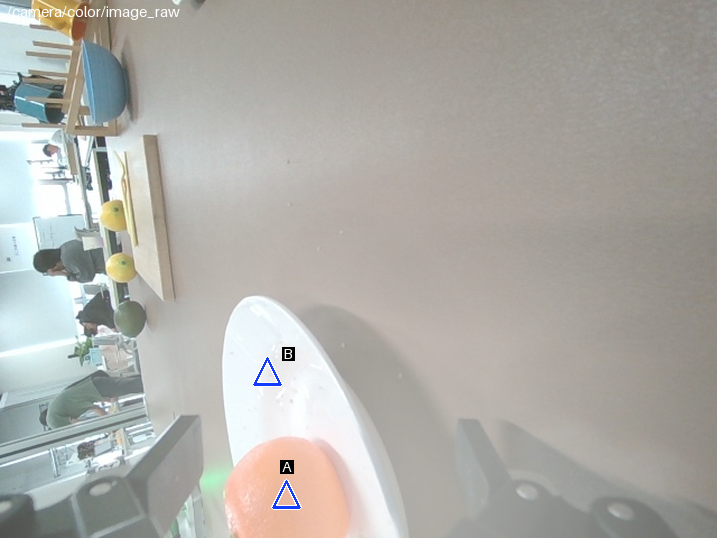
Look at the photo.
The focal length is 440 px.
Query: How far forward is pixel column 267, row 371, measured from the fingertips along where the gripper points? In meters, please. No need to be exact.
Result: 0.13 meters
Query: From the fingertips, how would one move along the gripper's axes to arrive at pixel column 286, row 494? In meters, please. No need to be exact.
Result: 0.03 meters left, 0.06 meters down and 0.05 meters forward
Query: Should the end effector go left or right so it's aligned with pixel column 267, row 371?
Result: left
